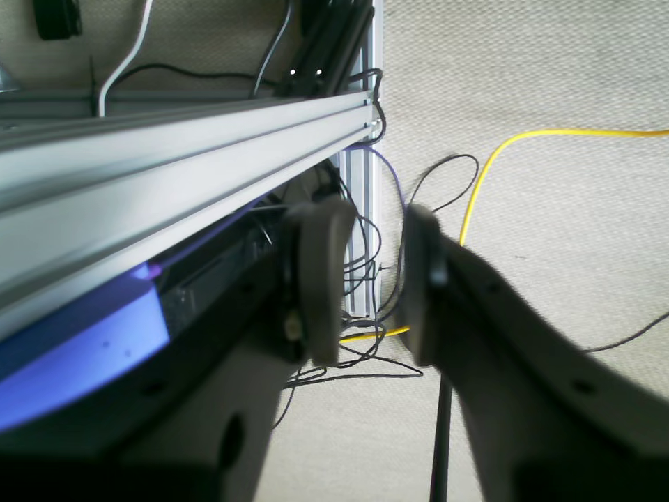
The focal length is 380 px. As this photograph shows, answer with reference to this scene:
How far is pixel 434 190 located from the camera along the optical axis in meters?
0.65

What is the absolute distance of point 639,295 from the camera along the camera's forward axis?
60.5 cm

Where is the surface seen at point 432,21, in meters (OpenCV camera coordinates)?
(0.146, -0.339, 0.552)

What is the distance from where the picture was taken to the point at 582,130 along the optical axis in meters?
0.54

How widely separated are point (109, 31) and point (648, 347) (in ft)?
3.77

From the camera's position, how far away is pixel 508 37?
1.734 ft

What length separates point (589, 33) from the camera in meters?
0.49

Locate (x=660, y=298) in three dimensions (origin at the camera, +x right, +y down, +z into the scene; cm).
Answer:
(55.8, 8.2, 59.7)

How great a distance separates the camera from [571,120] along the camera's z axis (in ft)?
1.77

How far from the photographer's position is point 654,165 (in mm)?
527

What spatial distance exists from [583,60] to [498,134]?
148 mm

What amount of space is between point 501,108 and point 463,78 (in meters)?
0.07

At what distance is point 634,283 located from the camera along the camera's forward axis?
601 mm

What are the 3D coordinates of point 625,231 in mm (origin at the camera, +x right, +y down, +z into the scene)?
(473, -32, 575)

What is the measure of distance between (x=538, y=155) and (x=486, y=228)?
5.68 inches

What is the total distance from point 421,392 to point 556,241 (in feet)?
1.38

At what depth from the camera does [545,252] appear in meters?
0.63

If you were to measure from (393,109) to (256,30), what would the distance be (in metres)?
0.27
